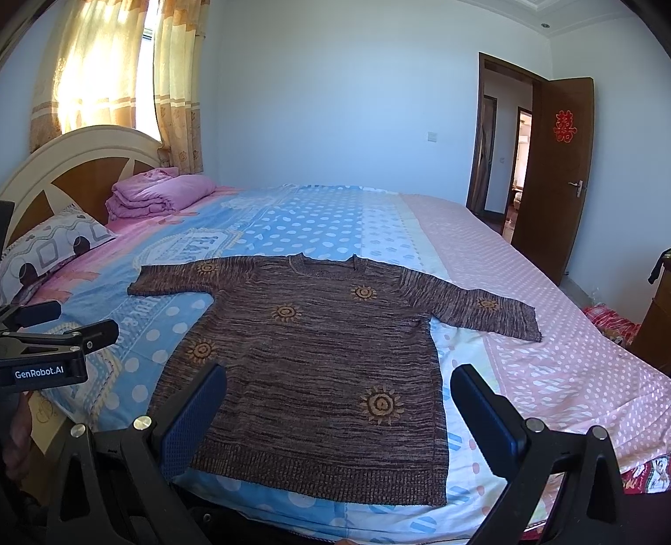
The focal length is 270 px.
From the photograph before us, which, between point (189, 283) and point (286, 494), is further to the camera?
point (189, 283)

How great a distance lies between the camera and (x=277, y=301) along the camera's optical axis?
1.530ft

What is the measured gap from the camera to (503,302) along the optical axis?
0.480 m

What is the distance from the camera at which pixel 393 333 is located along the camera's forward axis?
1.312 feet

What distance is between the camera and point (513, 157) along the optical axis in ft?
10.617

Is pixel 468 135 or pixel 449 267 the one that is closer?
pixel 449 267

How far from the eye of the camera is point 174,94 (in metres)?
1.267

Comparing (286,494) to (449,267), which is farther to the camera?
(449,267)

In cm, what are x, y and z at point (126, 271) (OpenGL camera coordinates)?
(-53.5, 1.2, -54.0)

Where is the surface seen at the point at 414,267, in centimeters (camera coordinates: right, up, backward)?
(18.5, 1.2, -61.8)

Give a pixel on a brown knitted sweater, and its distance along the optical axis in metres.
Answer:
[317, 354], 0.355 metres

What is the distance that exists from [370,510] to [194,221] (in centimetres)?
100.7

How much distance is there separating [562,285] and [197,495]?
2.655 m

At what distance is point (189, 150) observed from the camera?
64.01 inches

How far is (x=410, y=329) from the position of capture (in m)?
0.407

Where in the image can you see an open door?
(554, 170)

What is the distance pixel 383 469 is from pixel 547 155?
2.637m

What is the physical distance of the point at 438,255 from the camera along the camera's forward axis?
0.698 m

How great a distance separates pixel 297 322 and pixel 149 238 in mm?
694
